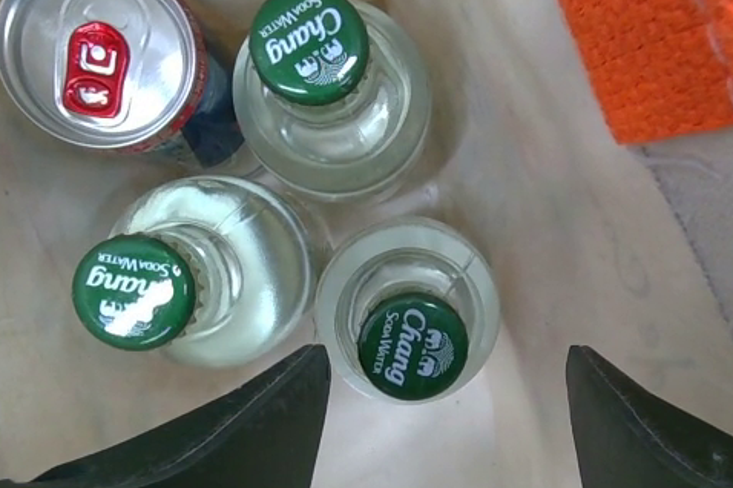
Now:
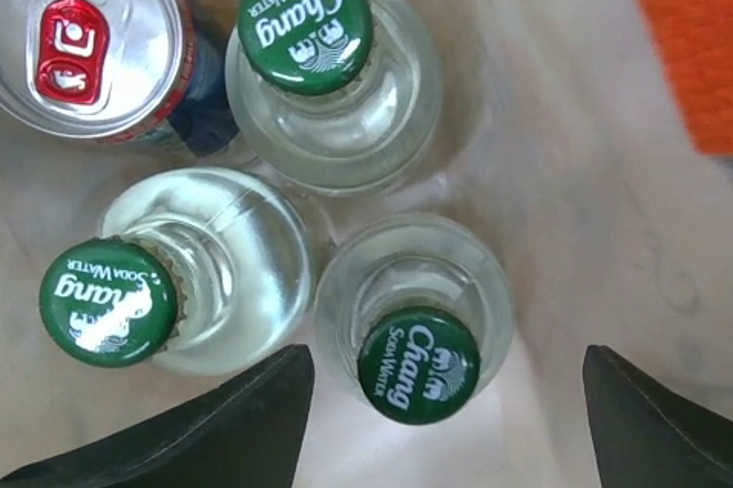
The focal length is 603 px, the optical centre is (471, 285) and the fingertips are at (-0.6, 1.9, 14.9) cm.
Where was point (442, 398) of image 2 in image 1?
[434, 374]
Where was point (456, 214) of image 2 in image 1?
[445, 218]
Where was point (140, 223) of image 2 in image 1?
[157, 224]
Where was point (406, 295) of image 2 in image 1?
[400, 286]
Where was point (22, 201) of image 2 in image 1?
[45, 206]
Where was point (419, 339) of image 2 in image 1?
[412, 321]
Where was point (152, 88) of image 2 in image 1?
[167, 102]
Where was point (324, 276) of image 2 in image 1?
[323, 274]
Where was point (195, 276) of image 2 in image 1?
[209, 270]
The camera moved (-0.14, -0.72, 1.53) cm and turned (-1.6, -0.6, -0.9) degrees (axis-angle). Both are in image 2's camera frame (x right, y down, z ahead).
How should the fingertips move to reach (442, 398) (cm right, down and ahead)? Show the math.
Match in image 1: (434, 374)
Lens distortion: small
With the camera's turn undone = (434, 374) rotated by (1.6, 0.6, 0.9) degrees = (439, 356)
Shift in y = 356 − 398 = -42 px
Pixels from centre = 356 − 285 = 71 px
Depth = (focal length × move down − pixels from centre × move ahead) / shift = (603 × (-0.72) − 71 × 1.53) / (-42) = (-434.16 − 108.63) / (-42) = -542.79 / (-42) = 12.9 cm
Right of the camera = (x − centre x) × depth / focal length = (442 − 471) × 12.9 / 603 = -0.6 cm
Down from the camera = (y − centre y) × depth / focal length = (398 − 285) × 12.9 / 603 = 2.4 cm
From the fingertips = (right, down, depth) − fingertips = (-0.6, 2.4, 12.9) − (-0.6, 1.9, 14.9) = (0.0, 0.5, -2.0) cm
Is that point where the fingertips would close? maybe
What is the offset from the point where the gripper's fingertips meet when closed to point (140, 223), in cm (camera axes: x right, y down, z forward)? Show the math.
Match in image 1: (157, 224)
Lens distortion: small
With the camera's turn undone = (157, 224) rotated by (1.6, 0.6, 0.9) degrees = (165, 202)
Shift in x = 165 − 140 = 25 px
Pixels from centre = 165 − 471 = -306 px
Depth = (focal length × move right − pixels from centre × move ahead) / shift = (603 × (-0.14) − (-306) × 1.53) / 25 = (-84.42 − (-468.18)) / 25 = 383.76 / 25 = 15.4 cm
Right of the camera = (x − centre x) × depth / focal length = (140 − 471) × 15.4 / 603 = -8.5 cm
Down from the camera = (y − centre y) × depth / focal length = (223 − 285) × 15.4 / 603 = -1.6 cm
From the fingertips = (right, down, depth) − fingertips = (-8.5, -1.6, 15.4) − (-0.6, 1.9, 14.9) = (-7.9, -3.5, 0.5) cm
Is that point where the fingertips would close? no
